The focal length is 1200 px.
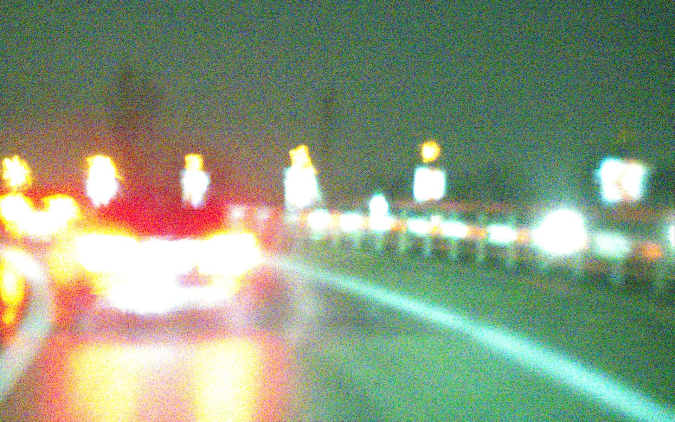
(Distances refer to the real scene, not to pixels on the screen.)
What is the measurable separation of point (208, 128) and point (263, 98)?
743 centimetres

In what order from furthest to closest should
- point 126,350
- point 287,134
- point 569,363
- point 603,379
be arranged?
point 287,134
point 126,350
point 569,363
point 603,379

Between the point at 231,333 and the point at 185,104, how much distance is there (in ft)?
92.4

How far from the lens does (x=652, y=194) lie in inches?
678

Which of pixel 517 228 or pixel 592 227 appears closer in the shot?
pixel 592 227

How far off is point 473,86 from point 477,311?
38.4 feet

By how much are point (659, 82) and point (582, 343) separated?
6726mm

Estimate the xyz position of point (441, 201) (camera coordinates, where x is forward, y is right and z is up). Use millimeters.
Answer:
(25034, 2208, 107)

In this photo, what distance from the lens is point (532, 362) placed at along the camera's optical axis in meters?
10.2

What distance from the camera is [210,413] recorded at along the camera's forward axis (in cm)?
775

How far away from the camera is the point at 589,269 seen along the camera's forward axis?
18769 mm

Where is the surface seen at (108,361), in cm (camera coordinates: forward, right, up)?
(996, -187, -127)

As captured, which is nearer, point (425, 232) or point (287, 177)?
point (425, 232)

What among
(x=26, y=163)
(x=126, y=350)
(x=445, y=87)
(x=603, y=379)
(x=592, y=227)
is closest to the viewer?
(x=603, y=379)

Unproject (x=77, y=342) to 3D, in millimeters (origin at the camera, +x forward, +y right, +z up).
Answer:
(11319, -2417, -1266)

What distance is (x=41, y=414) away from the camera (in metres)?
7.71

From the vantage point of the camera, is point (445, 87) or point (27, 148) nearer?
point (445, 87)

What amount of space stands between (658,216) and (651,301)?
259cm

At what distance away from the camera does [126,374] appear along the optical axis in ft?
30.2

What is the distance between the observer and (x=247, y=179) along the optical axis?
3968 centimetres

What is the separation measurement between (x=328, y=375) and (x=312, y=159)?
23444 millimetres

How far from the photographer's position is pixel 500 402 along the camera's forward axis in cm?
827

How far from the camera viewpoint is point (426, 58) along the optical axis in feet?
81.9
